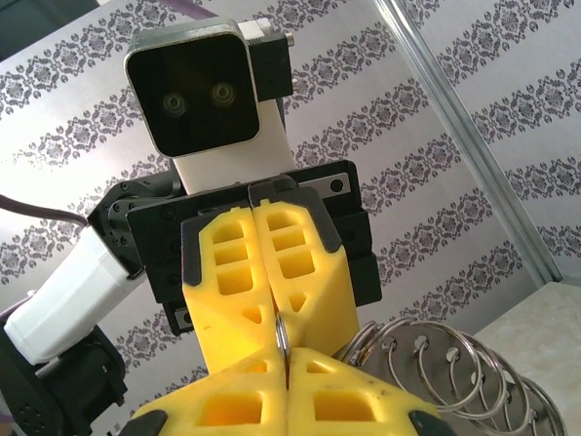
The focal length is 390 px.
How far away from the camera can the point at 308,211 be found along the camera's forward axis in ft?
0.46

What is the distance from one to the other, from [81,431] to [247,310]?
0.38m

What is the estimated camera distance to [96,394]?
39.1cm

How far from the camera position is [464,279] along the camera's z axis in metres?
0.82

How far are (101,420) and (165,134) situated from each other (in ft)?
1.26

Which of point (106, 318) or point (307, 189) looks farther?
point (106, 318)

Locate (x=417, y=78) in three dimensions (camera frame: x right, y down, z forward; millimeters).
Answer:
(267, -293, 808)

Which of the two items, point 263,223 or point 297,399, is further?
point 263,223

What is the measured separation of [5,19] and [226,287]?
4.22 metres

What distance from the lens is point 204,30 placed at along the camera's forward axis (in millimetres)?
139

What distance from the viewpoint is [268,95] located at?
5.94 inches

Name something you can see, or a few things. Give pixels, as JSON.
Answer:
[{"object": "wire", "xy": [283, 334]}, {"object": "rings", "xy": [458, 376]}]

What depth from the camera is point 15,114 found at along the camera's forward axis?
2.370ft

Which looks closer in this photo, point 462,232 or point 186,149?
point 186,149

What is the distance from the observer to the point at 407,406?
64 millimetres

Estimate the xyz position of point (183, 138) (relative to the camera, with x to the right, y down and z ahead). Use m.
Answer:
(-0.043, -0.032, 0.155)

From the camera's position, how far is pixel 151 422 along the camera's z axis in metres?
0.06

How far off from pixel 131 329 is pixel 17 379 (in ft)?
1.29
